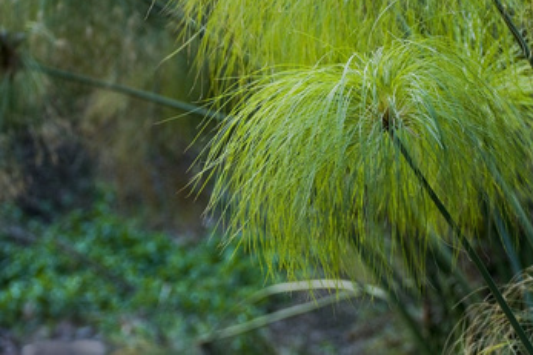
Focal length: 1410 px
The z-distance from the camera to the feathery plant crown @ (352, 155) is 175 centimetres.
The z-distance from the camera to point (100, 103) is 348 centimetres.
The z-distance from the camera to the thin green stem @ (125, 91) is 275 centimetres.
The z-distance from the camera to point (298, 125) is 173 centimetres.
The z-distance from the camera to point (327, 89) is 173 centimetres.
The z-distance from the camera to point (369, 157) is 171 centimetres.
